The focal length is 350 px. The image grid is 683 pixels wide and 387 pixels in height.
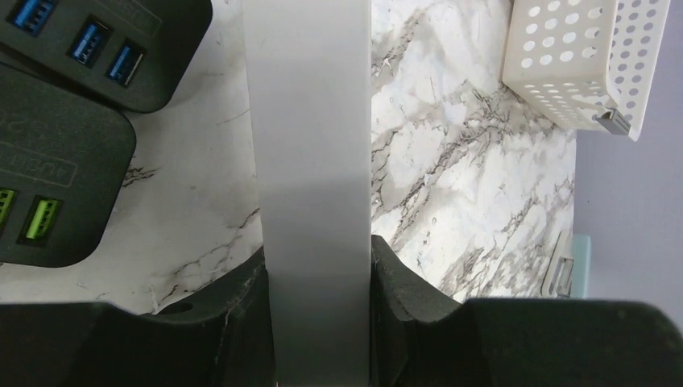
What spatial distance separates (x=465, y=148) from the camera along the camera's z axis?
0.980ft

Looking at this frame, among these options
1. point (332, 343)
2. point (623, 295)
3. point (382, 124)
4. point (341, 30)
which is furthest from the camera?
point (623, 295)

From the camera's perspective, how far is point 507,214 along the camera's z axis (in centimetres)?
38.0

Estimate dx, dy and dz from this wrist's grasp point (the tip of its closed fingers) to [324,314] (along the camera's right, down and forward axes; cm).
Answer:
(0.1, 1.6, -4.6)

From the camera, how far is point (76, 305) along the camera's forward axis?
33mm

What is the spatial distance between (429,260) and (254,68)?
236 millimetres

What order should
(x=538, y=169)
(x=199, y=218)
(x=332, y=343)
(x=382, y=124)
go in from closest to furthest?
1. (x=332, y=343)
2. (x=199, y=218)
3. (x=382, y=124)
4. (x=538, y=169)

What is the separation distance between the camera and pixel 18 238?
91mm

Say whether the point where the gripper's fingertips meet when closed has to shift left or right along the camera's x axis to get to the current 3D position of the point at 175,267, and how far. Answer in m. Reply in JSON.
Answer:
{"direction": "left", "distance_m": 0.066}

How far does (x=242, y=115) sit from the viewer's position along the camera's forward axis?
0.525ft

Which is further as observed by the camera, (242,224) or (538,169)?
(538,169)

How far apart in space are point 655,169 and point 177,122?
0.630 m

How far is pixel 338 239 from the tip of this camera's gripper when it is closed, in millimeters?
53

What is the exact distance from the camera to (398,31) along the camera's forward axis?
22.3 centimetres

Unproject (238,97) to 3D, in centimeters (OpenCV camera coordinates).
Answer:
(-4.8, -4.5, 15.7)

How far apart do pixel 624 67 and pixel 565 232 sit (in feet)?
0.770

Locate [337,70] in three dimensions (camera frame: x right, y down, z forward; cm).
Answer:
(-0.2, -3.1, 8.4)

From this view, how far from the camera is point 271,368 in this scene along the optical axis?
0.104 m

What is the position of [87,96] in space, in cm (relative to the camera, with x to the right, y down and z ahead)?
(-7.6, -3.0, 10.2)

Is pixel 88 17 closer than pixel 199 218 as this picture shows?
Yes

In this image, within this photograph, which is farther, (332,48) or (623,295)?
(623,295)

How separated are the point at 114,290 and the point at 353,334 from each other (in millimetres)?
97

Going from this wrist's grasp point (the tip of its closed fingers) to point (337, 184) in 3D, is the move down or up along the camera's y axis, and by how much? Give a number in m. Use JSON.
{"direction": "up", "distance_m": 0.022}

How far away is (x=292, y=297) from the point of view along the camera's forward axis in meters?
0.102

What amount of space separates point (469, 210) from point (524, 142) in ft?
0.427

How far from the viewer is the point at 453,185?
294mm

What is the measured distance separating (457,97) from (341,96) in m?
0.222
